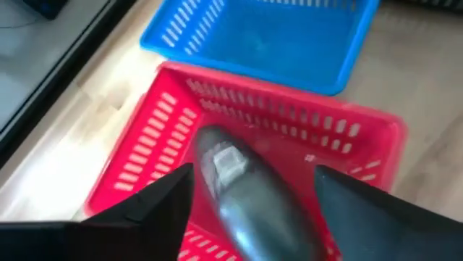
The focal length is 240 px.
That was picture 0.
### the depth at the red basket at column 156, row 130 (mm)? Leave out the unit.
177

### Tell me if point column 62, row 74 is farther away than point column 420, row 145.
yes

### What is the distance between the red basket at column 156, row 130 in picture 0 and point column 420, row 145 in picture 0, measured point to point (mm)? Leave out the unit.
184

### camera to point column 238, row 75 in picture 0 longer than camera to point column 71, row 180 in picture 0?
no

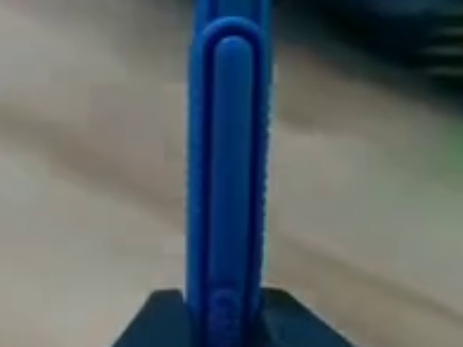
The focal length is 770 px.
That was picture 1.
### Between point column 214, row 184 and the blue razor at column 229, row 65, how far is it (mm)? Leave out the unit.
14

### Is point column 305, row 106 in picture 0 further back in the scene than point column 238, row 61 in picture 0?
no

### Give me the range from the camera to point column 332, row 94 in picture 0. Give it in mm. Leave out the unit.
129

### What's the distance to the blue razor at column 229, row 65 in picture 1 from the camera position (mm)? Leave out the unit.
89

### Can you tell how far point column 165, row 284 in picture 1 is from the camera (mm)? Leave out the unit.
248

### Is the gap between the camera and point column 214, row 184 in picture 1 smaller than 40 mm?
no

